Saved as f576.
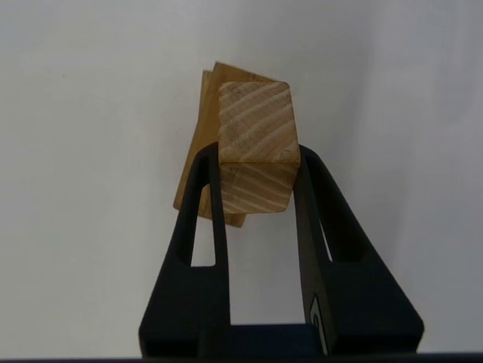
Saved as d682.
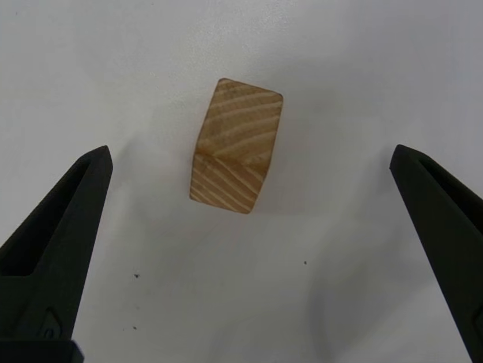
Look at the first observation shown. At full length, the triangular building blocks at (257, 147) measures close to 5 centimeters.
